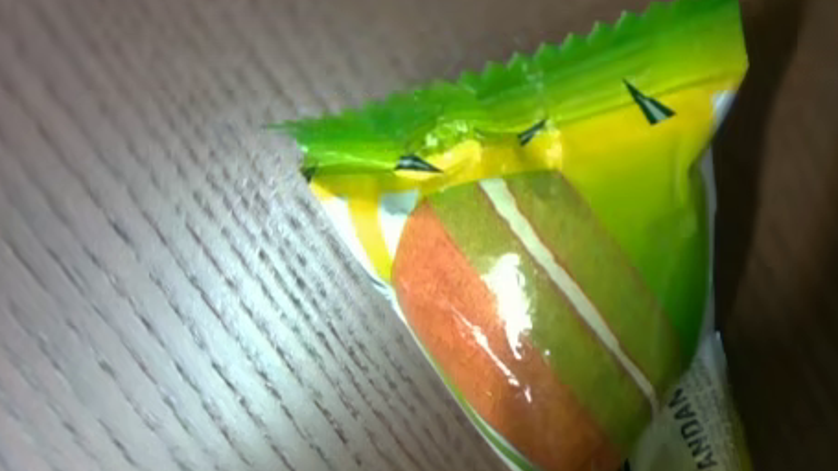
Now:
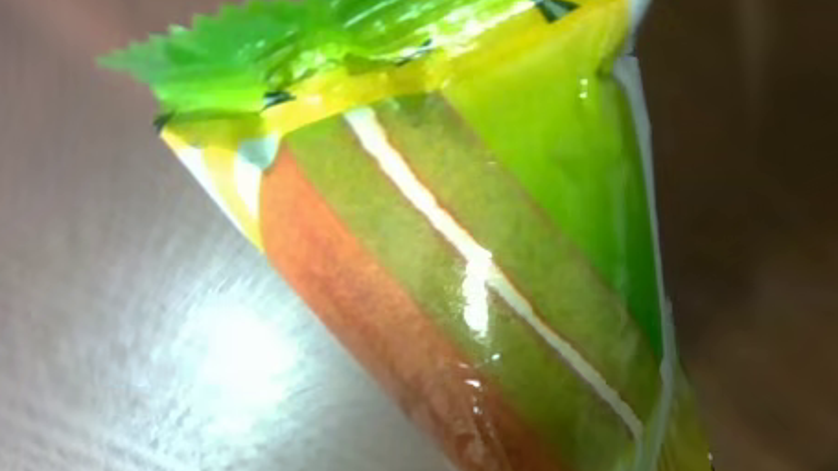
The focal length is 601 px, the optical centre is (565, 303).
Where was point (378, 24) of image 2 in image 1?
moved
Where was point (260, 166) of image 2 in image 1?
moved
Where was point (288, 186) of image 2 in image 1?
moved
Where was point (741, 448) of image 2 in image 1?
out of view
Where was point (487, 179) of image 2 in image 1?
moved
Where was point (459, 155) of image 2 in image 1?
moved
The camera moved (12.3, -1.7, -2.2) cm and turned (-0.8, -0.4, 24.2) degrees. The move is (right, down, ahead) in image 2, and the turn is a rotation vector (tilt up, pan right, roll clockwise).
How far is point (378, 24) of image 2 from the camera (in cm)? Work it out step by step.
Same point in image 1: it moved, so can't triangulate
Estimated depth ~ 10.5 cm
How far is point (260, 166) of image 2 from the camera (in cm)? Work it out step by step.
Same point in image 1: it moved, so can't triangulate
Estimated depth ~ 9.8 cm
